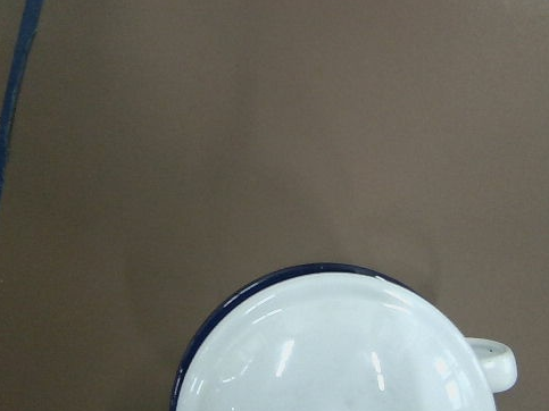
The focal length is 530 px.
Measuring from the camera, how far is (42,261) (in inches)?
11.73

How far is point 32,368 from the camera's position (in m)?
0.295

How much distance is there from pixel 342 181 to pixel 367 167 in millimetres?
16

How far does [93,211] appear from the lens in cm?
29.8

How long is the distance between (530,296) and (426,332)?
0.140 meters

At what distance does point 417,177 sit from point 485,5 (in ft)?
0.350

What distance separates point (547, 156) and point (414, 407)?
0.597 feet

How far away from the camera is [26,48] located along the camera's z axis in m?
0.305

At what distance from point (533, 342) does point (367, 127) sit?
149 mm

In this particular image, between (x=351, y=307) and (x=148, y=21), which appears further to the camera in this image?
(x=148, y=21)

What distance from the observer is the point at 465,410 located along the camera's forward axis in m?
0.177

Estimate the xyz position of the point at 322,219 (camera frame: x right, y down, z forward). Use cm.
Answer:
(2.6, 0.8, 29.1)

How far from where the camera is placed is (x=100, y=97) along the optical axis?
30.1 centimetres

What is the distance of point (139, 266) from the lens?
295 mm

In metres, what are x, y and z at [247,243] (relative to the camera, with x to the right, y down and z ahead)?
(-0.015, 0.021, 0.293)

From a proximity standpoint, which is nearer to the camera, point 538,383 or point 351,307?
point 351,307

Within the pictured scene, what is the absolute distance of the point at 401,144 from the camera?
0.954ft

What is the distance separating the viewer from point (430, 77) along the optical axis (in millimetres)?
292

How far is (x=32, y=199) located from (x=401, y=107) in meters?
0.212

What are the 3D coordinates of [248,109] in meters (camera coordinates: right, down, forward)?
(-0.015, -0.054, 0.296)

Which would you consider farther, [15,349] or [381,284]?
[15,349]
